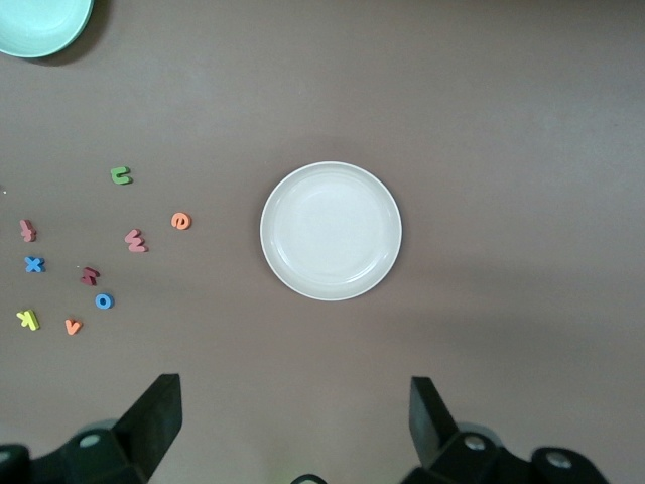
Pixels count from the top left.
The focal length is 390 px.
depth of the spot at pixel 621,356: 57.9 cm
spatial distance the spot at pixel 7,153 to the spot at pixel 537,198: 77.7 cm
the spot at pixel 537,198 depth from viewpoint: 54.3 cm
